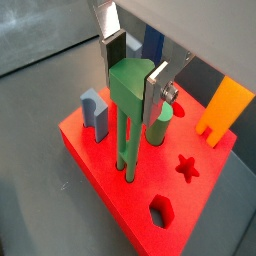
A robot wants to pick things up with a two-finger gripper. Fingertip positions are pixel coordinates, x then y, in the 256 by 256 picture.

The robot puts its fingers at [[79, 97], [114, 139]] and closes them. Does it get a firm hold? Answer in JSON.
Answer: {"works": true}

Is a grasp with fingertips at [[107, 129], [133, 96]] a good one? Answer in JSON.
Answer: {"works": false, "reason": "finger_hits_object"}

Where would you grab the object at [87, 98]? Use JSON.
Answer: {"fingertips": [[79, 138], [110, 102]]}

